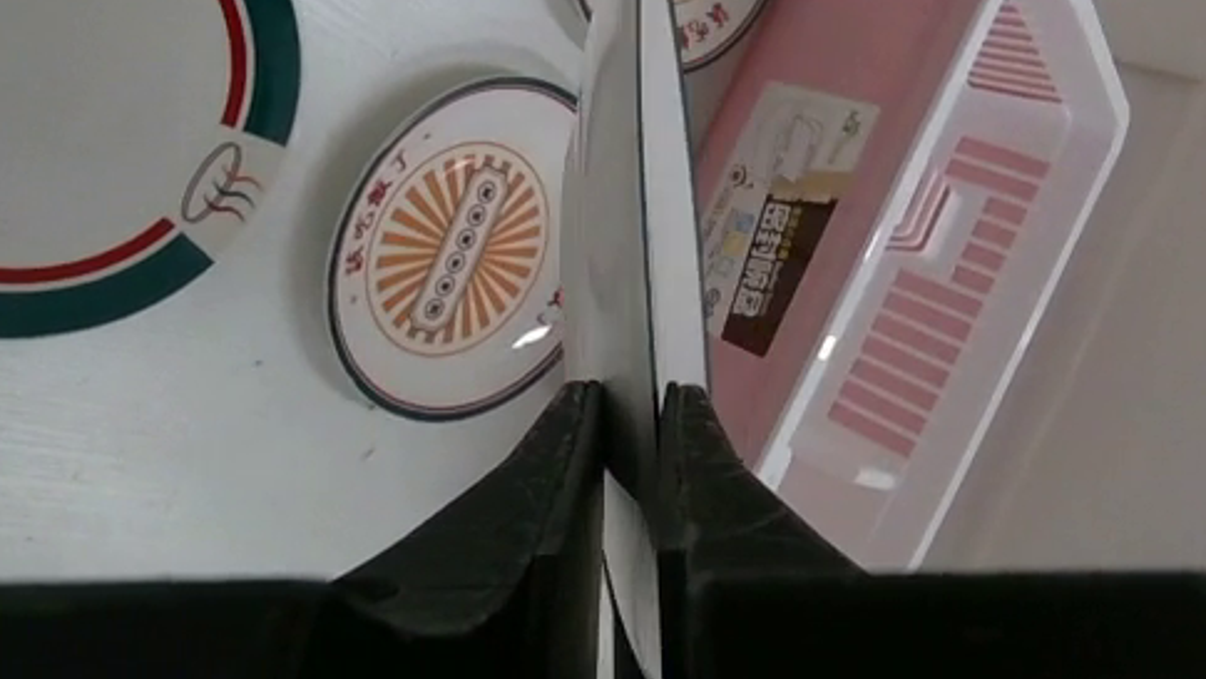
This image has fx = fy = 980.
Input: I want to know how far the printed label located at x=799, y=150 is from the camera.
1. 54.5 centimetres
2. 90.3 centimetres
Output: 1. 54.5 centimetres
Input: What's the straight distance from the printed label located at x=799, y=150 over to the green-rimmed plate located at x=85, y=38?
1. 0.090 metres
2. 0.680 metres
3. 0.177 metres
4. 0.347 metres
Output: 4. 0.347 metres
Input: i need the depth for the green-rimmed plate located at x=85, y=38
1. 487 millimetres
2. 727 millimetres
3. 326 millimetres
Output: 3. 326 millimetres
